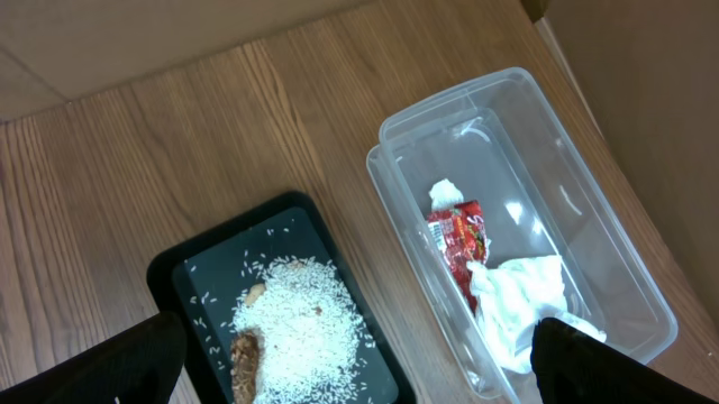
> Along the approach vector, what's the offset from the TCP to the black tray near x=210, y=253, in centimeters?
26.8 cm
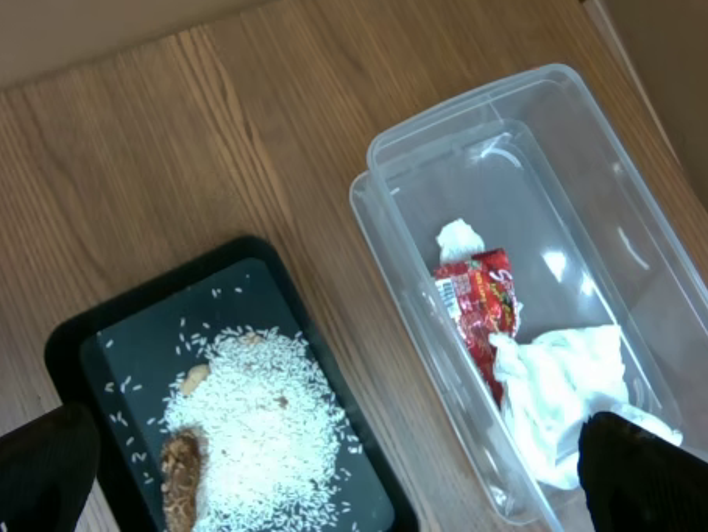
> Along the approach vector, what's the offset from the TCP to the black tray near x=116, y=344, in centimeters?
25.9 cm
